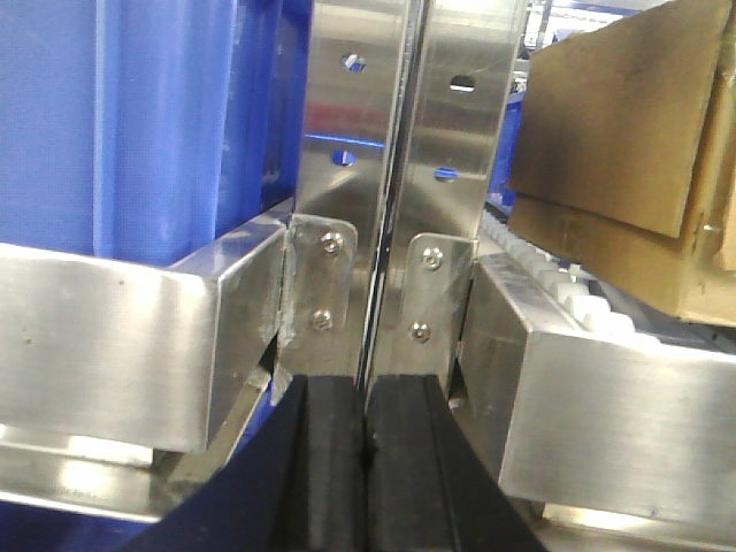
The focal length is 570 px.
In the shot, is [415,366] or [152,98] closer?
[152,98]

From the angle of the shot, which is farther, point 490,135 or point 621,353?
point 490,135

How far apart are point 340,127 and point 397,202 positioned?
0.05m

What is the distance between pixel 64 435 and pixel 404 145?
0.20 metres

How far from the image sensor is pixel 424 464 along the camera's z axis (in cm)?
8.0

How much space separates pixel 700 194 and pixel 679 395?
0.426ft

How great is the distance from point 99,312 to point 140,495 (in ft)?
0.26

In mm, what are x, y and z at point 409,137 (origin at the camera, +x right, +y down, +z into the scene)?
(29, -59, 299)

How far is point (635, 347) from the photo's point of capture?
0.655 feet

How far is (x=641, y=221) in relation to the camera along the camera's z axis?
34.1 cm

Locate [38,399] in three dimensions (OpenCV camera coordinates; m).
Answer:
(-0.112, 0.053, 0.203)

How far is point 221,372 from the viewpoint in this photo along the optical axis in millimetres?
204

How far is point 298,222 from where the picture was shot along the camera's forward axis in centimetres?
29.8

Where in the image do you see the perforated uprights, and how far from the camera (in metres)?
(435, 147), 0.299 metres

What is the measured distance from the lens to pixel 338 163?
30.0cm

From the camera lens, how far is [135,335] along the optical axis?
0.645 feet

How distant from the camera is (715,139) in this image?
0.28m

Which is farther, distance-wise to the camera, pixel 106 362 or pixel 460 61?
pixel 460 61
